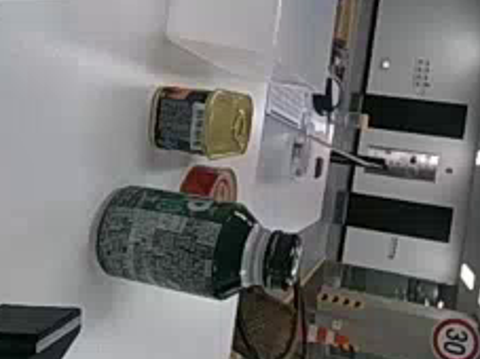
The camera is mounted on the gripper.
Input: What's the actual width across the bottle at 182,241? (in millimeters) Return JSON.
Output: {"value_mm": 61}
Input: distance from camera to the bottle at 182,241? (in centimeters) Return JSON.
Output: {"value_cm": 28.8}
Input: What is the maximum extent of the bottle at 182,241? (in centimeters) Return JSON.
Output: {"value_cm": 13.7}
